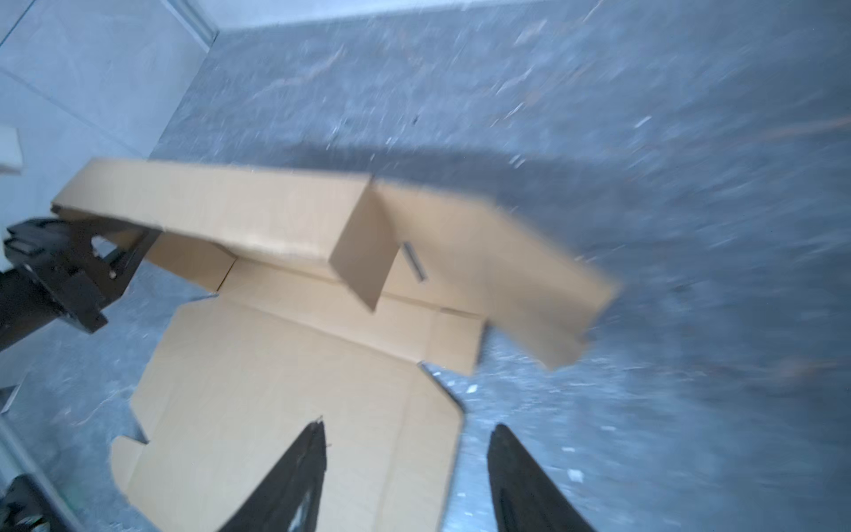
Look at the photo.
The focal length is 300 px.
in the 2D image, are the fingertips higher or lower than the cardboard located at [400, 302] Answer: Lower
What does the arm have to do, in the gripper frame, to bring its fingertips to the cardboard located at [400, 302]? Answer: Left: 12 mm, down: 70 mm and forward: 183 mm
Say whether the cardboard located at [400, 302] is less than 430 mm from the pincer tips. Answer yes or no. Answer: Yes
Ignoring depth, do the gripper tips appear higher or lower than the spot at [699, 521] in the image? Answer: Higher
